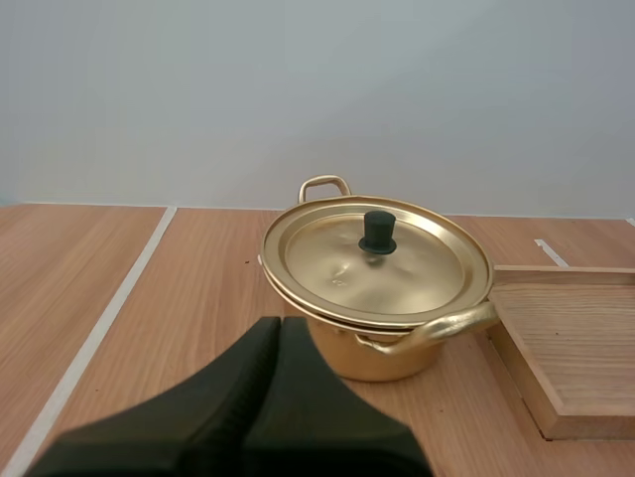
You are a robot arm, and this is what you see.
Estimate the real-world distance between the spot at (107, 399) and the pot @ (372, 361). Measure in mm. 174 mm
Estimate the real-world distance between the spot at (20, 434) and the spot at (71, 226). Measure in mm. 261 mm
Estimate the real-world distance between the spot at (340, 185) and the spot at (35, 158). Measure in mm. 358 mm
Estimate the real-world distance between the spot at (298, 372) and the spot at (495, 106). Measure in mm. 444 mm
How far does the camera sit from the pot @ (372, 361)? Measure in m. 0.249 m
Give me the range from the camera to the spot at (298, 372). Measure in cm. 8.5 cm
